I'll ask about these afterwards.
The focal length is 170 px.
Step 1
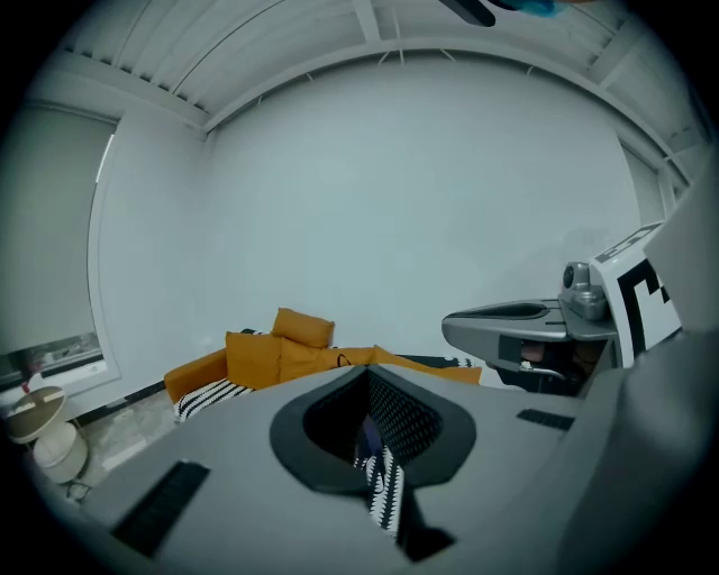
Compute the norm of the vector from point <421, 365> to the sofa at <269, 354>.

Approximately 79.8cm.

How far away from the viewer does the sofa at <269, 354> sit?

Approximately 84.4cm.

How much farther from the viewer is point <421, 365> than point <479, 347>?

Approximately 60.0cm.

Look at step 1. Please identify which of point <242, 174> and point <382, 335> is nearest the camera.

Point <382, 335>.

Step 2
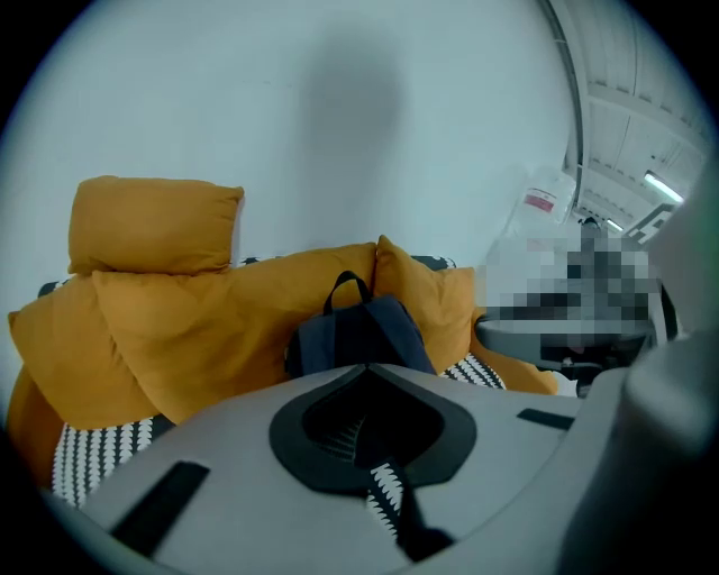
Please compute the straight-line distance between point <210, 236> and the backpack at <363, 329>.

Approximately 27.8cm.

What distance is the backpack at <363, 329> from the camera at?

Approximately 22.8cm.

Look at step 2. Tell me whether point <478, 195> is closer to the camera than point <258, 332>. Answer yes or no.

No.

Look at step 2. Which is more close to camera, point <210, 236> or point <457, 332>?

Point <210, 236>.

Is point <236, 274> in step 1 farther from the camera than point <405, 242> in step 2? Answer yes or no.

Yes.

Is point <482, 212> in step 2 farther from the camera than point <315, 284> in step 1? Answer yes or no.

No.

